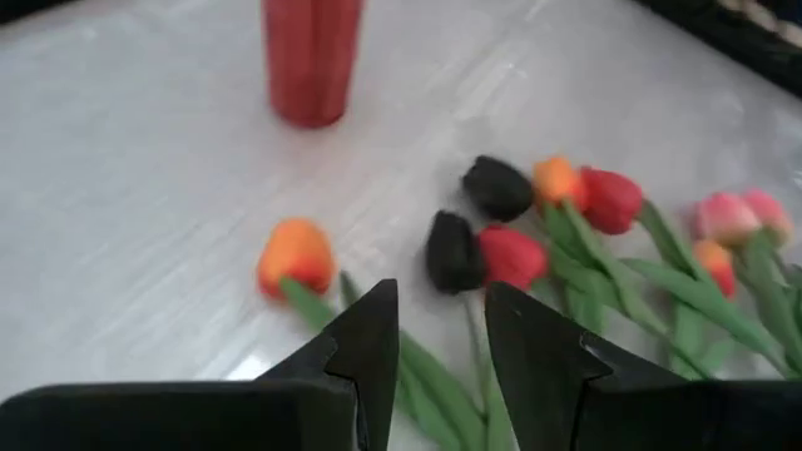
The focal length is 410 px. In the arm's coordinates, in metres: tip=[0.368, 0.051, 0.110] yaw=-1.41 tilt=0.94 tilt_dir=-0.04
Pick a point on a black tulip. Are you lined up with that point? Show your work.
Black tulip: pixel (496, 186)
Spot straight below the gripper: (366, 386)
Gap right in the picture ≈ 0.069 m
Gap up in the picture ≈ 0.113 m
Picture right, in the arm's axes = (cos(yaw), sin(yaw)) = (cos(-1.41), sin(-1.41)) = (0.160, -0.987)
Picture up, in the arm's axes = (-sin(yaw), cos(yaw)) = (0.987, 0.160)
Move = gap right × picture right + gap up × picture up = 0.069 × (0.160, -0.987) + 0.113 × (0.987, 0.160) = (0.123, -0.050) m
New position = tip + move = (0.368, 0.051) + (0.123, -0.050) = (0.491, 0.001) m
Distance to move = √(0.123² + (-0.050)²) = 0.133 m
Lined up (within 0.02 m)? 0.133 ≥ 0.02, so no
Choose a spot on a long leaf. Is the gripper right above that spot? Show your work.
Long leaf: pixel (692, 293)
Spot straight below the gripper: (366, 386)
Gap right in the picture ≈ 0.193 m
Gap up in the picture ≈ 0.056 m
Picture right, in the arm's axes = (cos(yaw), sin(yaw)) = (cos(-1.41), sin(-1.41)) = (0.160, -0.987)
Picture up, in the arm's axes = (-sin(yaw), cos(yaw)) = (0.987, 0.160)
Move = gap right × picture right + gap up × picture up = 0.193 × (0.160, -0.987) + 0.056 × (0.987, 0.160) = (0.086, -0.182) m
New position = tip + move = (0.368, 0.051) + (0.086, -0.182) = (0.454, -0.131) m
Distance to move = √(0.086² + (-0.182)²) = 0.201 m
Lined up (within 0.02 m)? 0.201 ≥ 0.02, so no
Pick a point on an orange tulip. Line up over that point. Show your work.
Orange tulip: pixel (296, 256)
Spot straight below the gripper: (366, 386)
Gap right in the picture ≈ -0.042 m
Gap up in the picture ≈ 0.052 m
Picture right, in the arm's axes = (cos(yaw), sin(yaw)) = (cos(-1.41), sin(-1.41)) = (0.160, -0.987)
Picture up, in the arm's axes = (-sin(yaw), cos(yaw)) = (0.987, 0.160)
Move = gap right × picture right + gap up × picture up = -0.042 × (0.160, -0.987) + 0.052 × (0.987, 0.160) = (0.045, 0.050) m
New position = tip + move = (0.368, 0.051) + (0.045, 0.050) = (0.413, 0.101) m
Distance to move = √(0.045² + 0.050²) = 0.067 m
Lined up before the move (within 0.02 m)? 0.067 ≥ 0.02, so no
